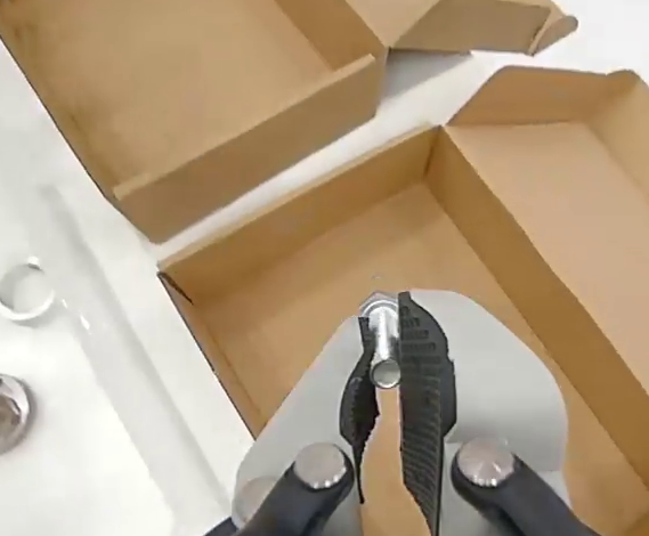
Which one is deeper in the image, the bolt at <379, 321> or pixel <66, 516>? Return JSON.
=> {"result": "pixel <66, 516>"}
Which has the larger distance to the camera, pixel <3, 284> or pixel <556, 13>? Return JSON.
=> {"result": "pixel <556, 13>"}
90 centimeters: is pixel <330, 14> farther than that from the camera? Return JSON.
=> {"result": false}
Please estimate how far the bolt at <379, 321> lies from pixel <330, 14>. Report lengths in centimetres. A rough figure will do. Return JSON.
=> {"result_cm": 41}
